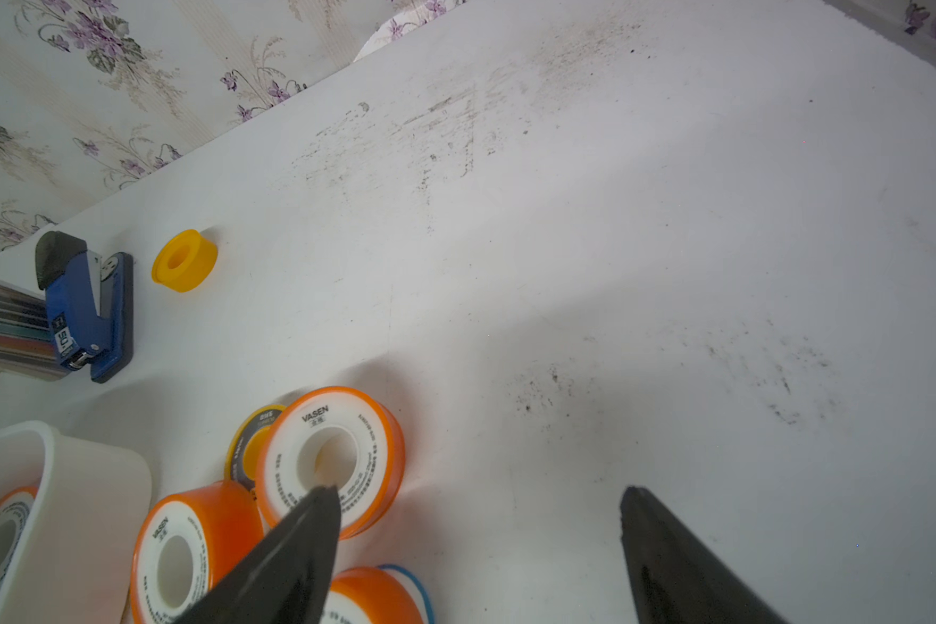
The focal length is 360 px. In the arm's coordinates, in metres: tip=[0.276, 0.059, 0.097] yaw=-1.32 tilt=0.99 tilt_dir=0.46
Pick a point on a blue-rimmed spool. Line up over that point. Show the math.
Blue-rimmed spool: at (416, 593)
Spot straight below the gripper: (533, 509)
Error right in the picture ≈ -0.056 m
Error up in the picture ≈ -0.033 m
Picture right, in the arm's axes = (cos(yaw), sin(yaw)) = (cos(-1.32), sin(-1.32)) = (0.248, -0.969)
Picture up, in the arm's axes = (-sin(yaw), cos(yaw)) = (0.969, 0.248)
Move = error right · picture right + error up · picture up = -0.056 · (0.248, -0.969) + (-0.033) · (0.969, 0.248) = (-0.046, 0.046) m
Target = tip + move = (0.276, 0.059) + (-0.046, 0.046) = (0.230, 0.105) m
Distance to move = √((-0.046)² + 0.046²) = 0.065 m
Already lined up (within 0.02 m)? 0.065 ≥ 0.02, so no
